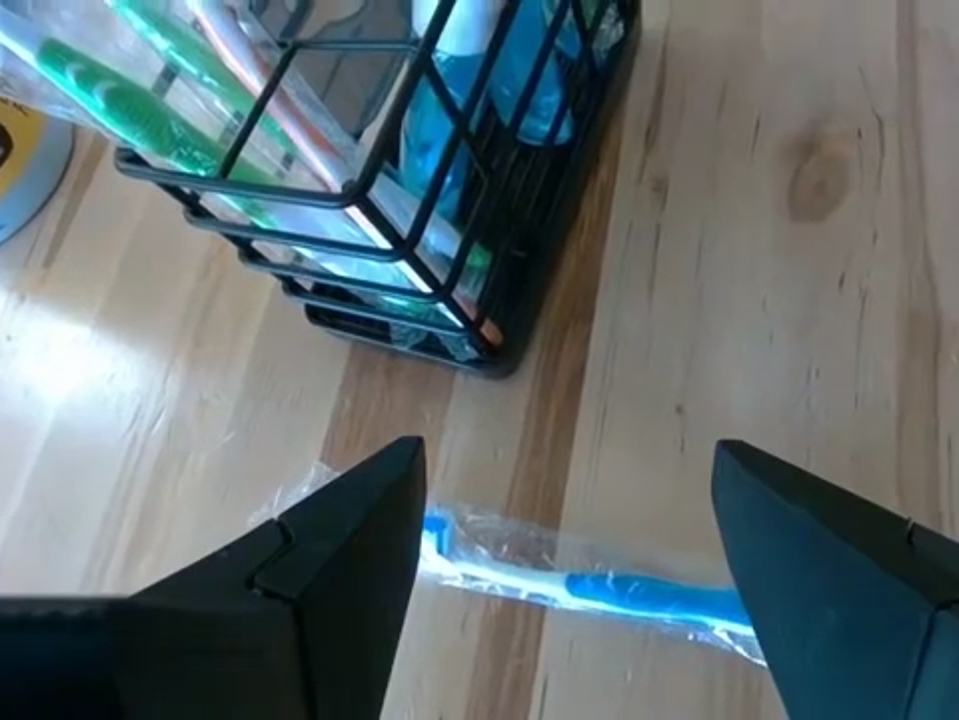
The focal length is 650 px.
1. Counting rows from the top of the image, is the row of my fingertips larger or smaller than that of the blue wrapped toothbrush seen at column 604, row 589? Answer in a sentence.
The row number is smaller for the fingertips.
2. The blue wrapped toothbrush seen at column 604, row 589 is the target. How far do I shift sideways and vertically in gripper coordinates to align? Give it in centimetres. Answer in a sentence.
You'd move 1.6 cm to the right and 6.0 cm down.
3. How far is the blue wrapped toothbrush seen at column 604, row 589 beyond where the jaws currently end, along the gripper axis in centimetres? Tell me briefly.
About 4.6 cm, forward only.
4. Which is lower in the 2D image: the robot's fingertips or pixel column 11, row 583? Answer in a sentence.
Pixel column 11, row 583 is lower in the 2D image.
